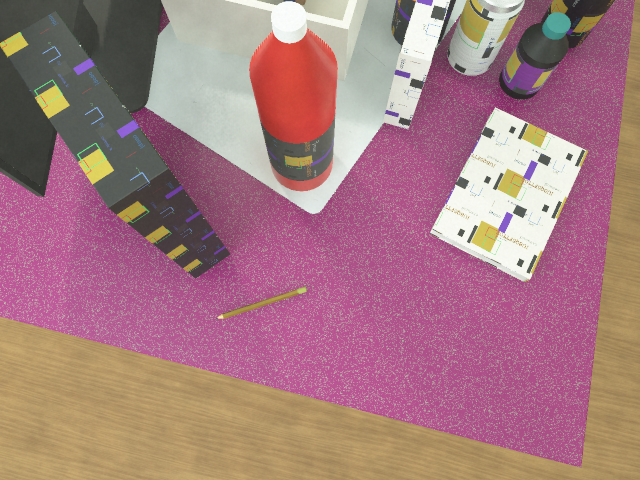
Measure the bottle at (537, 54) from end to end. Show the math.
Physical size ≈ 13.5 cm
Edges: (512, 97), (562, 13)
Size in pixels = √((562 - 512)² + (97 - 13)²) = 98 px
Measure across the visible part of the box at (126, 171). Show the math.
Physical size ≈ 34.1 cm
Edges: (25, 29), (200, 274)
Size in pixels = √((200 - 25)² + (274 - 29)²) = 301 px
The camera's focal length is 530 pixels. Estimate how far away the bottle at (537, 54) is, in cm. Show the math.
Distance from the camera = focal length × physical size / size in pixels = 530 × 13.5 / 98 = 73.0 cm
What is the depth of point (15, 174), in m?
0.595
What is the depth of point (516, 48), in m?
0.717
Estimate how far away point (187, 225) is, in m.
0.546
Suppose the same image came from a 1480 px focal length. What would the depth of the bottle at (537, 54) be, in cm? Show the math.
Distance from the camera = focal length × physical size / size in pixels = 1480 × 13.5 / 98 = 203.9 cm
